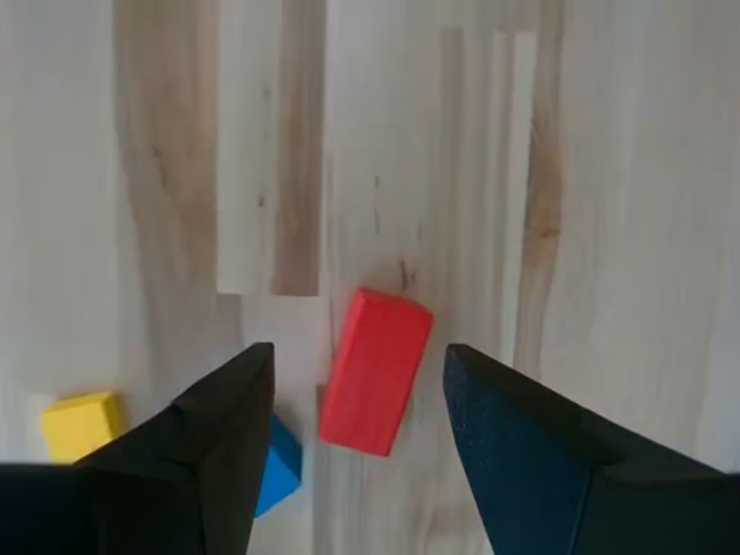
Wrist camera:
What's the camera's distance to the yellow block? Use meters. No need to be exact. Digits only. 0.21
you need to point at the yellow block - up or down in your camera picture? down
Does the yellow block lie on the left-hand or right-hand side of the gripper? left
